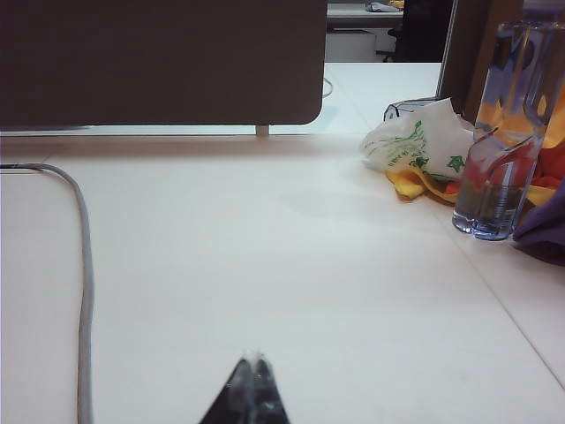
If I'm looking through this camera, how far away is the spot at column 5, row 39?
It's 59.3 centimeters away.
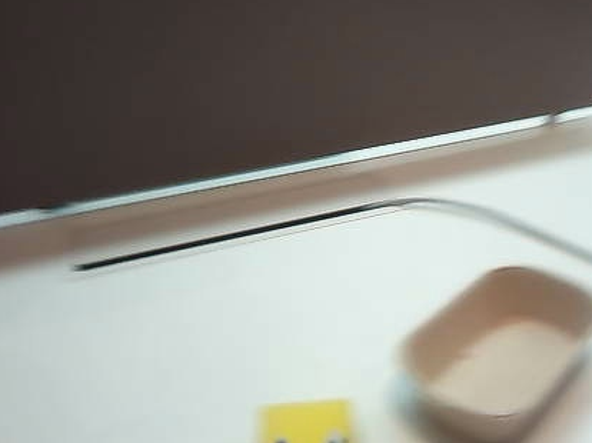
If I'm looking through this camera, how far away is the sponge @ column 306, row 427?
It's 46.3 centimeters away.
